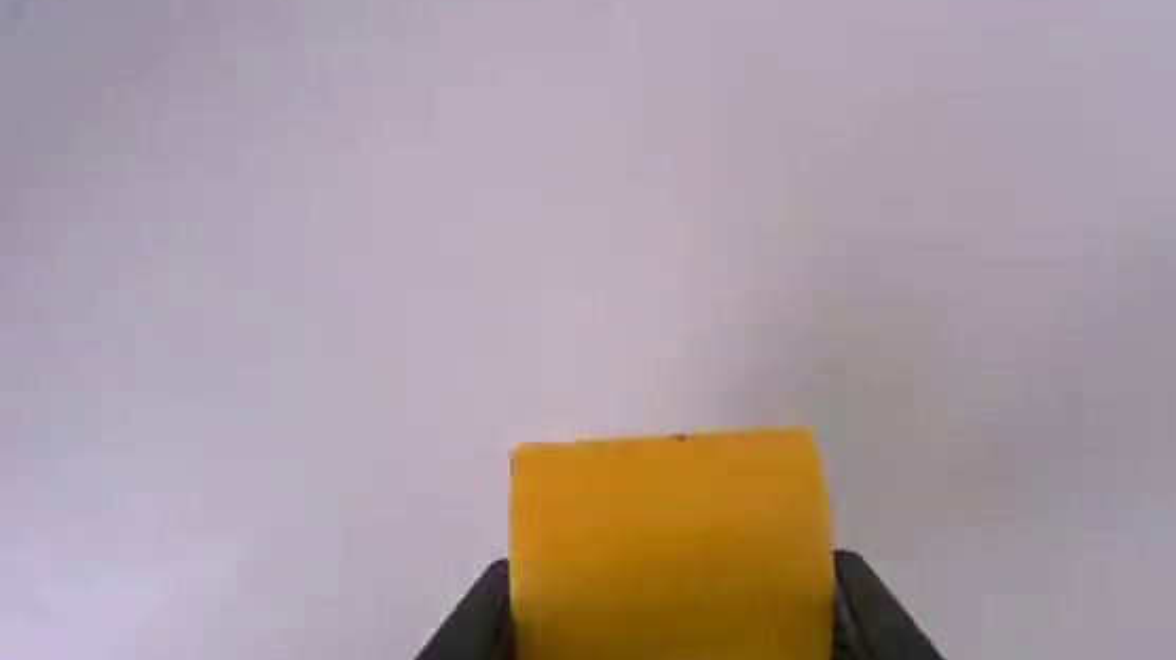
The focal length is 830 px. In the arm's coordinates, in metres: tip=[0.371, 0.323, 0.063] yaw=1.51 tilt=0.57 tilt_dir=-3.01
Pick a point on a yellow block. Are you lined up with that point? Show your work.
Yellow block: at (673, 565)
Spot straight below the gripper: (685, 603)
Offset right in the image ≈ 0.001 m
Offset up in the image ≈ 0.007 m
Image right, in the arm's axes = (cos(yaw), sin(yaw)) = (cos(1.51), sin(1.51)) = (0.061, 0.998)
Image up, in the arm's axes = (-sin(yaw), cos(yaw)) = (-0.998, 0.061)
Move = offset right × image right + offset up × image up = 0.001 × (0.061, 0.998) + 0.007 × (-0.998, 0.061) = (-0.007, 0.001) m
Target = tip + move = (0.371, 0.323) + (-0.007, 0.001) = (0.364, 0.324) m
Distance to move = √((-0.007)² + 0.001²) = 0.007 m
Lined up (within 0.02 m)? 0.007 < 0.02, so yes
